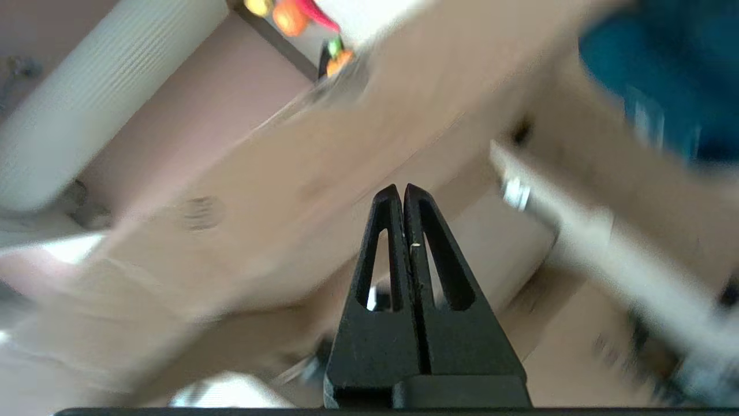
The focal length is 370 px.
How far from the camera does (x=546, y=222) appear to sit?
2.785 feet

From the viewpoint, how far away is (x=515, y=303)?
1.065m

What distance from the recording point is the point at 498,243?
823 millimetres

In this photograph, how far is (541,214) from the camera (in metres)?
0.830

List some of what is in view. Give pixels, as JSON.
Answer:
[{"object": "blurred cardboard lid", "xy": [277, 190]}]

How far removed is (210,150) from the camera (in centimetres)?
116.1
